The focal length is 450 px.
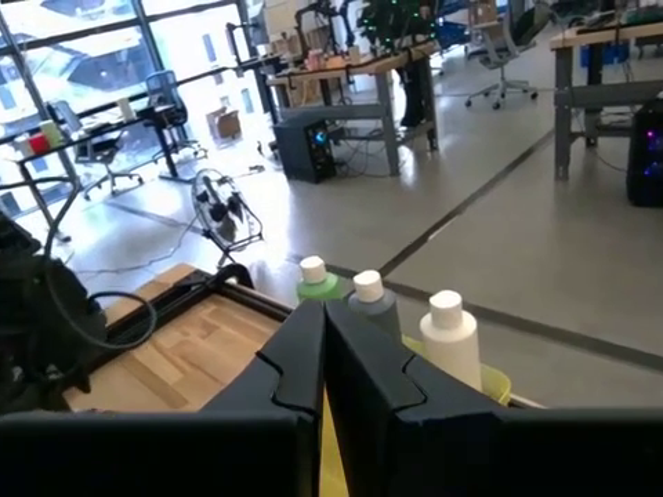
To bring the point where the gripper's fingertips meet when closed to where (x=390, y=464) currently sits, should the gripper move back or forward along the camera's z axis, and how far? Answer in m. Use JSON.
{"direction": "back", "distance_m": 0.050}

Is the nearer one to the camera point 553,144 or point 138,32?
point 553,144

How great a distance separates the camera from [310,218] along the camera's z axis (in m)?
3.13

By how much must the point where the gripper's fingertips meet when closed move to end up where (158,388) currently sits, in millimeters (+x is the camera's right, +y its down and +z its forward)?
(-245, 181, 507)

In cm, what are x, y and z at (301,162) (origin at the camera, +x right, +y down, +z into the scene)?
(-25.3, -71.5, 371.7)

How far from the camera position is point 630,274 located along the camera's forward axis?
1.97 m

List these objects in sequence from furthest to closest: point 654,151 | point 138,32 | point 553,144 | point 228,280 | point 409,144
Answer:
1. point 138,32
2. point 409,144
3. point 553,144
4. point 654,151
5. point 228,280

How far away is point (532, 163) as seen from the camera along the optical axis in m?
3.17

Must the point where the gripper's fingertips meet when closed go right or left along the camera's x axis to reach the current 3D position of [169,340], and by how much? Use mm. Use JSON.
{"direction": "left", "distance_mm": 267}

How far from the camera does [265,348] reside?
7.8cm

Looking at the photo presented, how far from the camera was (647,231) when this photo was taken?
2210 millimetres

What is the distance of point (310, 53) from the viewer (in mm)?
3528

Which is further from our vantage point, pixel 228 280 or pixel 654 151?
pixel 654 151

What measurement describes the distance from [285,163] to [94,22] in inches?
99.70

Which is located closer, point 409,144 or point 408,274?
point 408,274

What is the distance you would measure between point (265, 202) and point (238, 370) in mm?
3021

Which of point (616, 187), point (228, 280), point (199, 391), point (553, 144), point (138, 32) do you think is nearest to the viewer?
point (199, 391)

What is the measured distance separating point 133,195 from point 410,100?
2.80m

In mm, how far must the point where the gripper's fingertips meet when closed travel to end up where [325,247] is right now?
2605

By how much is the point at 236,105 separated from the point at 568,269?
4308 millimetres

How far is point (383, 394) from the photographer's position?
6.3 cm

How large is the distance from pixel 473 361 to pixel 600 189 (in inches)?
104.11

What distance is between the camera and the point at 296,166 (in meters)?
3.81

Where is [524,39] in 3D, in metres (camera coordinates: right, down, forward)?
(1.743, -1.906, 4.233)

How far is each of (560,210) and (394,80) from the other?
1839 millimetres

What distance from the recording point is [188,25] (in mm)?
4850

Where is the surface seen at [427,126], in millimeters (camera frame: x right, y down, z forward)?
(767, -991, 3722)
